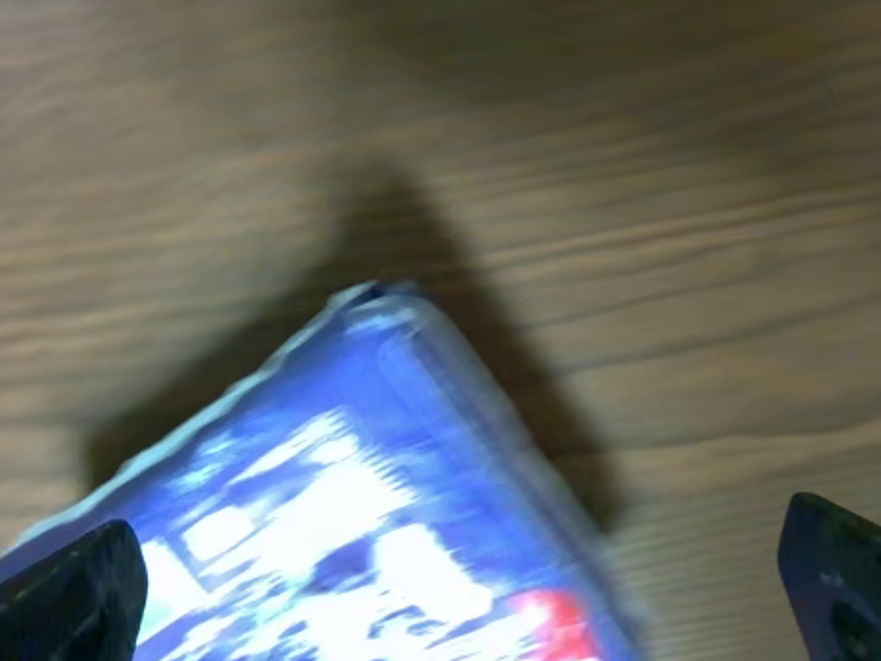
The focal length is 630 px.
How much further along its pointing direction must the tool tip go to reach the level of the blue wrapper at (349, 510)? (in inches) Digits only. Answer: 2
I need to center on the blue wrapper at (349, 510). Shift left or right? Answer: left
